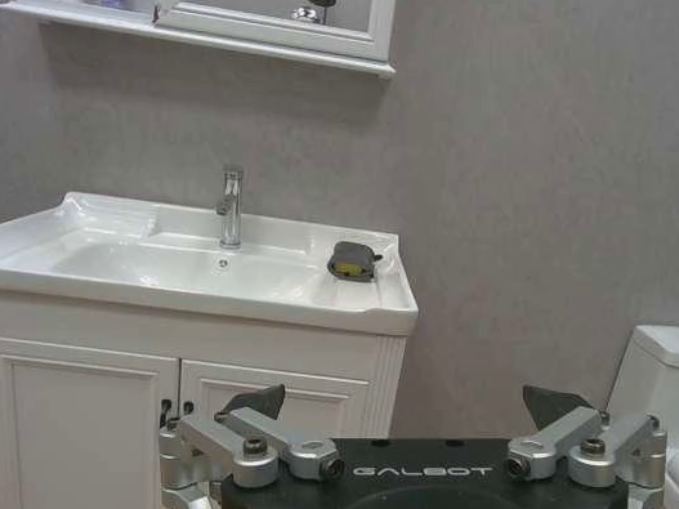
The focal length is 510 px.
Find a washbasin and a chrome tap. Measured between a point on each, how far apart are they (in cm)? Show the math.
Washbasin: pixel (107, 249), depth ≈ 110.6 cm
Chrome tap: pixel (227, 208), depth ≈ 115.2 cm
Gap in the image plane ≈ 27.0 cm
Depth gap = 115.2 - 110.6 = 4.6 cm
Total distance = √(gap in the image plane² + depth gap²) = √(27.0² + 4.6²) = 27.4 cm
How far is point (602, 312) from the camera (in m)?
1.386
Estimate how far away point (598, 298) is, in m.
1.373
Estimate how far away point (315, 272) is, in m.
1.181
